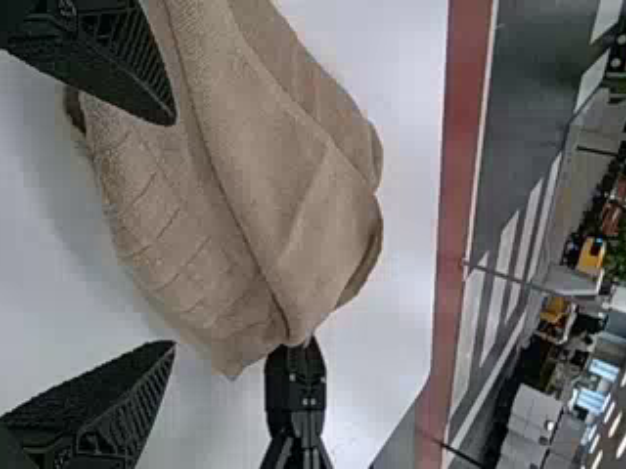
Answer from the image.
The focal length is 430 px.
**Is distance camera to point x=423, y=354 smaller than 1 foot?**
No

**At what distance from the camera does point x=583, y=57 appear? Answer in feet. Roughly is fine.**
17 feet

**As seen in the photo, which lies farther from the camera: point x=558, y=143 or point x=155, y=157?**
Point x=558, y=143

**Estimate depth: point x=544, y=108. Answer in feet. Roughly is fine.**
14 feet

